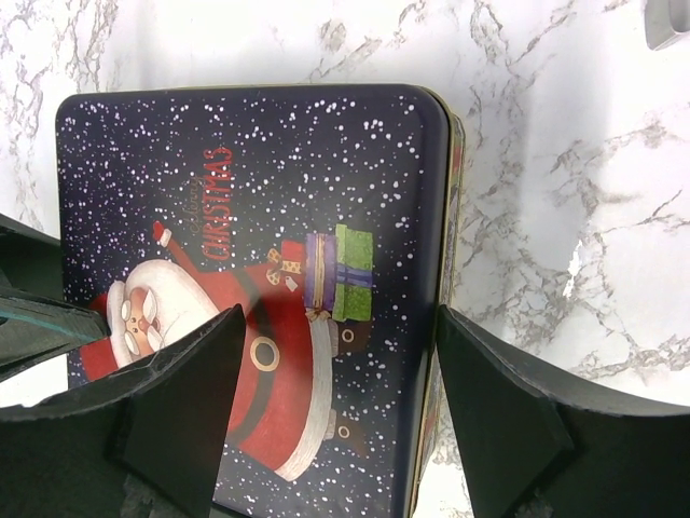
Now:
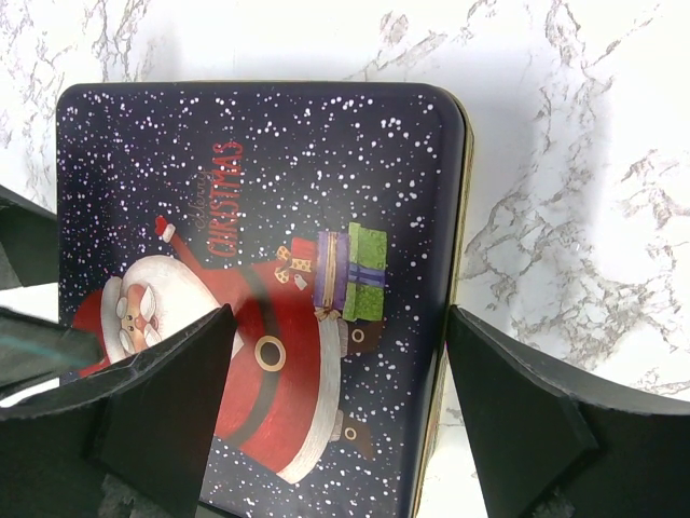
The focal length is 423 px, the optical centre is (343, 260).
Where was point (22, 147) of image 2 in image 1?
[9, 165]
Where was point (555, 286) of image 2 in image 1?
[497, 276]
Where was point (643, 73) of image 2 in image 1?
[562, 68]
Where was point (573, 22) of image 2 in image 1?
[495, 22]
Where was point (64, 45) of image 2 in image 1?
[40, 67]
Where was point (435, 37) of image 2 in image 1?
[370, 43]
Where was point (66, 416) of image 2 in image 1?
on the gripper
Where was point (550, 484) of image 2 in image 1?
on the gripper
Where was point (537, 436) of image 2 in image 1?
on the gripper
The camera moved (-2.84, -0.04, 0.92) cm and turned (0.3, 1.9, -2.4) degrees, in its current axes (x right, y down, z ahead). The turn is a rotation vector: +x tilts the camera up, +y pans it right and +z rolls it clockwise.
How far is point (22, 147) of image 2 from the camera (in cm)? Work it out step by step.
Same point in image 1: (9, 165)
Lens distortion: small
Without the rotation = (9, 165) rotated by (-0.3, -1.9, 2.4) degrees = (-10, 150)
Disparity in x = -10 - 22 = -32 px
Pixels from centre = -10 - 343 = -353 px
Depth = (focal length · move right - pixels from centre · move ahead) / disparity = (423 · (-2.84) - (-353) · 0.92) / (-32) = (-1201.32 - (-324.76)) / (-32) = -876.56 / (-32) = 27.4 cm
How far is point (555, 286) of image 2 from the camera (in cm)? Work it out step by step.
Same point in image 1: (497, 276)
Lens distortion: small
Without the rotation = (497, 276) rotated by (-0.3, -1.9, 2.4) degrees = (480, 284)
Disparity in x = 480 - 555 = -75 px
Pixels from centre = 480 - 343 = 137 px
Depth = (focal length · move right - pixels from centre · move ahead) / disparity = (423 · (-2.84) - 137 · 0.92) / (-75) = (-1201.32 - 126.04) / (-75) = -1327.36 / (-75) = 17.7 cm
